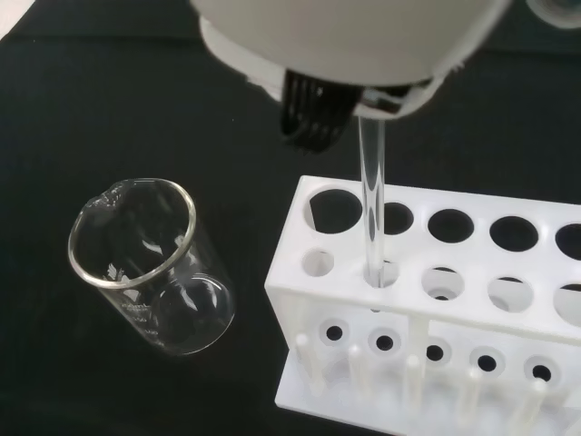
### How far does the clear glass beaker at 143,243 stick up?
3.9in

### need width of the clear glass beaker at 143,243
2.6in

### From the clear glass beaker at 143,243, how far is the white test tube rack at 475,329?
8.0in

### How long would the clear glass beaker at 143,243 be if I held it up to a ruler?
4.5in

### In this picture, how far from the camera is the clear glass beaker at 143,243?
13.3in

